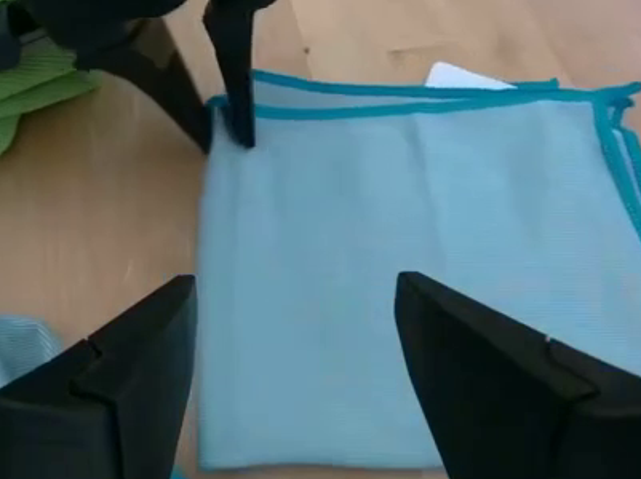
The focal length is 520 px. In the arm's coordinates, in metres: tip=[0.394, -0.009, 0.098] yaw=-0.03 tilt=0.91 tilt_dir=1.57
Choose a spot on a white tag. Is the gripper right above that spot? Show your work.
White tag: at (470, 75)
Where the gripper would land: (281, 399)
Gap right in the picture ≈ 0.109 m
Gap up in the picture ≈ 0.168 m
Picture right, in the arm's axes = (cos(yaw), sin(yaw)) = (cos(-0.03), sin(-0.03)) = (1.000, -0.030)
Picture up, in the arm's axes = (-sin(yaw), cos(yaw)) = (0.030, 1.000)
Move = gap right · picture right + gap up · picture up = 0.109 · (1.000, -0.030) + 0.168 · (0.030, 1.000) = (0.114, 0.165) m
Goal = tip + move = (0.394, -0.009) + (0.114, 0.165) = (0.508, 0.156) m
Distance to move = √(0.114² + 0.165²) = 0.201 m
Lined up (within 0.02 m)? 0.201 ≥ 0.02, so no
